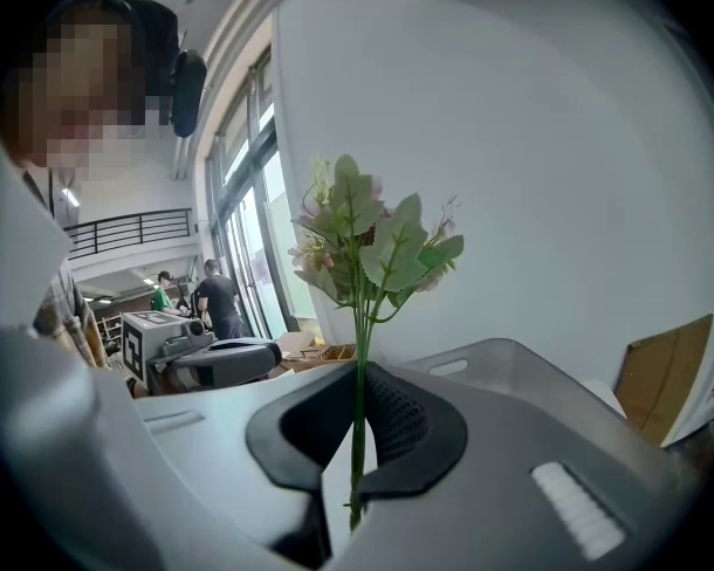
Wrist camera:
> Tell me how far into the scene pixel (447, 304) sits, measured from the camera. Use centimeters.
That's 59.1 cm.
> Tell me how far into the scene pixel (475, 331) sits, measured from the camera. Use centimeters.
That's 54.9 cm.
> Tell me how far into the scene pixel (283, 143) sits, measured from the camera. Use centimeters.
That's 85.4 cm.
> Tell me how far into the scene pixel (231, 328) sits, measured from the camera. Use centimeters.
That's 193.6 cm.
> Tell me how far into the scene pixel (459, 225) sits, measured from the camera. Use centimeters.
That's 50.2 cm.
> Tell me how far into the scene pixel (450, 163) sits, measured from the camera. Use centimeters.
That's 45.8 cm.
